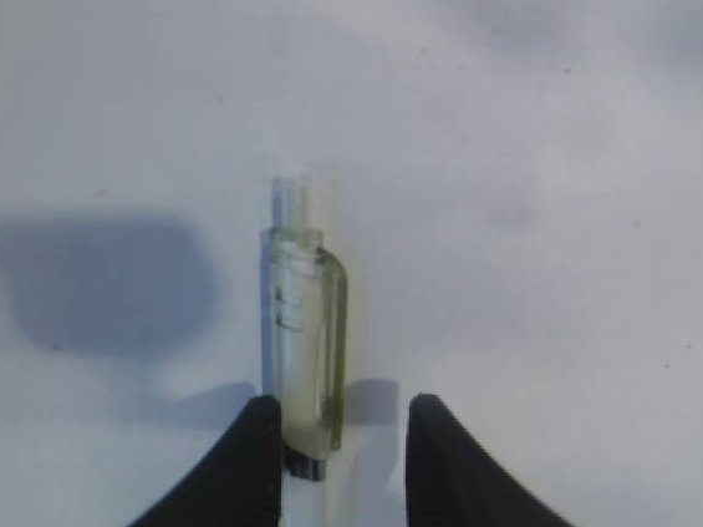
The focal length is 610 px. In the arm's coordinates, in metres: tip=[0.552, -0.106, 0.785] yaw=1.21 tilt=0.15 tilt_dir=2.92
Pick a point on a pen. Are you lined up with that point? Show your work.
Pen: pixel (302, 349)
Spot straight below the gripper: (344, 421)
Gap right in the picture ≈ -0.009 m
Gap up in the picture ≈ 0.017 m
Picture right, in the arm's axes = (cos(yaw), sin(yaw)) = (cos(1.21), sin(1.21)) = (0.353, 0.936)
Picture up, in the arm's axes = (-sin(yaw), cos(yaw)) = (-0.936, 0.353)
Move = gap right * picture right + gap up * picture up = -0.009 * (0.353, 0.936) + 0.017 * (-0.936, 0.353) = (-0.019, -0.002) m
Goal = tip + move = (0.552, -0.106) + (-0.019, -0.002) = (0.533, -0.108) m
Length of the move = sqrt((-0.019)^2 + (-0.002)^2) = 0.019 m
Lined up (within 0.02 m)? 0.019 < 0.02, so yes
